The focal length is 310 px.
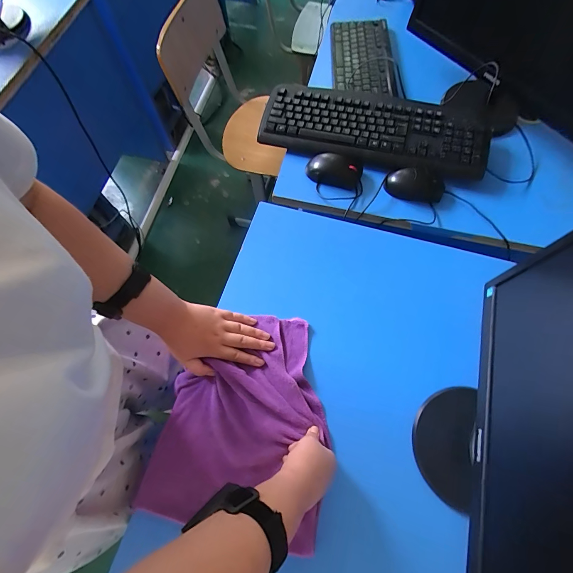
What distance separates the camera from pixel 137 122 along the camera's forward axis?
1530 mm

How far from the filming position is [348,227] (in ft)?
1.957

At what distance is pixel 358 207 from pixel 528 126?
0.404m

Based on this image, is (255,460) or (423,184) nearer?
(255,460)

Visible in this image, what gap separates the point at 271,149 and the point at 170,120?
3.115ft

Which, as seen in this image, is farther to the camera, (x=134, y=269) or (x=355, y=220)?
(x=355, y=220)

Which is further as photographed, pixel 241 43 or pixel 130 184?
pixel 241 43

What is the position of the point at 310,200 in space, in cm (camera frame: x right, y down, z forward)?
(4.6, -16.9, 61.1)

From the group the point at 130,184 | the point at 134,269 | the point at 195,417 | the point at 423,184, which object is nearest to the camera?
the point at 134,269

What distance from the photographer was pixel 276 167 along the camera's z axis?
0.994 metres

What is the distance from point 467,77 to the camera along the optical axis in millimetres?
667

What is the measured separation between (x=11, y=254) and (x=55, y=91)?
0.993 m

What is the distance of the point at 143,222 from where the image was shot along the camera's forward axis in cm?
152.9

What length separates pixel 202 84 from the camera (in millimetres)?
1714

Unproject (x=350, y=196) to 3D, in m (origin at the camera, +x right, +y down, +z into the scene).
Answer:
(0.124, -0.174, 0.599)

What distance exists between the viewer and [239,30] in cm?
204.1

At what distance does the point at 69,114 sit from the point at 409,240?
3.398 ft

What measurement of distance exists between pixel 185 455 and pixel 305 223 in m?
0.453

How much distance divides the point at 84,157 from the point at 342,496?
1.205 meters

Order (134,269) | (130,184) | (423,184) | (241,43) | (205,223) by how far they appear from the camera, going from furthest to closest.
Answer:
(241,43), (130,184), (205,223), (423,184), (134,269)

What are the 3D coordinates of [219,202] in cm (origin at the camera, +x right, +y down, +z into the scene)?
(-32.9, -41.3, 152.3)

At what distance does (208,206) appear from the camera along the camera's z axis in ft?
5.020

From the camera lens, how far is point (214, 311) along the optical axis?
1.594ft
